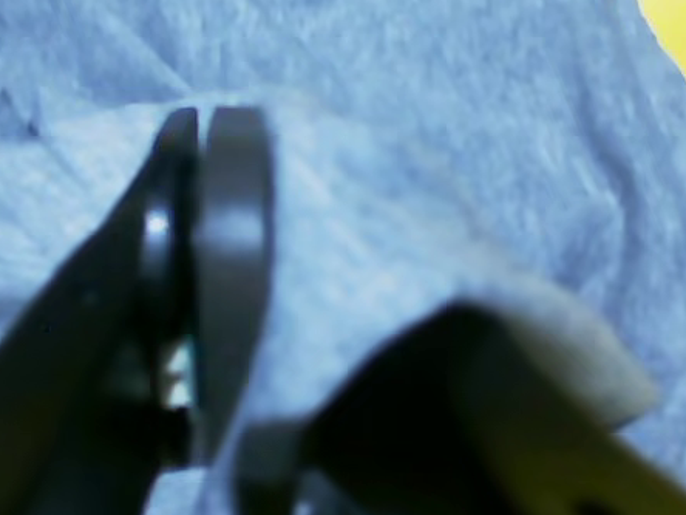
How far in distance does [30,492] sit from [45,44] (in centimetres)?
19.0

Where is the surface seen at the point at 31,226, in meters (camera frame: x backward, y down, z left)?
(-0.205, -0.008, 0.078)

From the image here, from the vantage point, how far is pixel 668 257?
23.8 centimetres

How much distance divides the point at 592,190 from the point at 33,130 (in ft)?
0.50

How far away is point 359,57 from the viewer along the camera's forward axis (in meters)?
0.24

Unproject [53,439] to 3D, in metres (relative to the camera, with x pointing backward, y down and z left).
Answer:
(-0.064, 0.014, 0.022)

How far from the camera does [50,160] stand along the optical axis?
210 millimetres

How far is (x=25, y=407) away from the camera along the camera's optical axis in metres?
0.07

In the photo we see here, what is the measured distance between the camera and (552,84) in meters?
0.24

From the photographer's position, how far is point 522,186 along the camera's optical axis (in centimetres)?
23.4

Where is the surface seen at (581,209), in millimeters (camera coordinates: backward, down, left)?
(-233, -13, -62)

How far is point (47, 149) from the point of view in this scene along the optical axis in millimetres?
212

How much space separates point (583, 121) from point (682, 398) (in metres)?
0.08

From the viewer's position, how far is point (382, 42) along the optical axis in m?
0.24

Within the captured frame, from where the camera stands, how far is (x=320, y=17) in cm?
23.9
